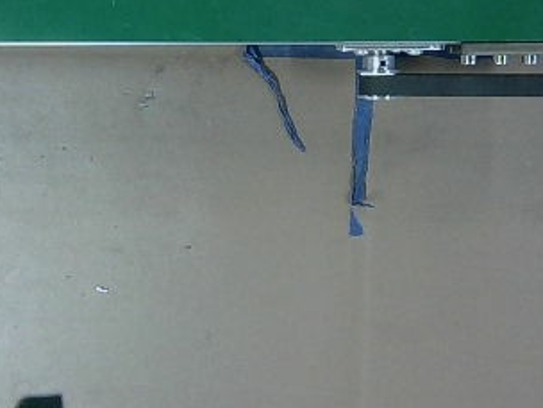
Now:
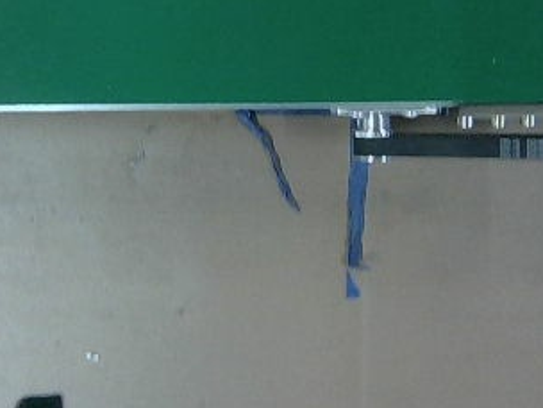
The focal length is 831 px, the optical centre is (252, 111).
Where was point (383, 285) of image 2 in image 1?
[385, 222]
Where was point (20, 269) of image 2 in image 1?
[32, 205]
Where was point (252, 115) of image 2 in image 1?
[258, 56]
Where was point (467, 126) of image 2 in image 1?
[469, 63]
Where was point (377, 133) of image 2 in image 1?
[382, 71]
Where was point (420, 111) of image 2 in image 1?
[425, 49]
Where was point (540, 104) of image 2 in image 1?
[542, 42]
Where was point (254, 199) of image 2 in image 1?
[260, 139]
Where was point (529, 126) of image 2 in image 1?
[531, 64]
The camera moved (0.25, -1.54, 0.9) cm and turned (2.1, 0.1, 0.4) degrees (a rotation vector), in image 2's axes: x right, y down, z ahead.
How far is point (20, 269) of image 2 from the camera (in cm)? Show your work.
Match in image 1: (32, 205)
Lens distortion: small
Without the rotation = (32, 205) rotated by (-2.1, -0.1, -0.4) degrees = (30, 238)
Parallax in y = 238 - 269 = -31 px
Pixels from centre = 238 - 111 = 127 px
Depth = (focal length * move down - pixels from centre * move ahead) / parallax = (831 * (-1.54) - 127 * 0.9) / (-31) = (-1279.74 - 114.3) / (-31) = -1394.04 / (-31) = 45.0 cm
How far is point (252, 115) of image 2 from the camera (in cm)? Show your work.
Match in image 1: (258, 56)
Lens distortion: small
Without the rotation = (258, 56) rotated by (-2.1, -0.1, -0.4) degrees = (256, 86)
Parallax in y = 86 - 115 = -29 px
Pixels from centre = 86 - 111 = -25 px
Depth = (focal length * move down - pixels from centre * move ahead) / parallax = (831 * (-1.54) - (-25) * 0.9) / (-29) = (-1279.74 - (-22.5)) / (-29) = -1257.24 / (-29) = 43.4 cm
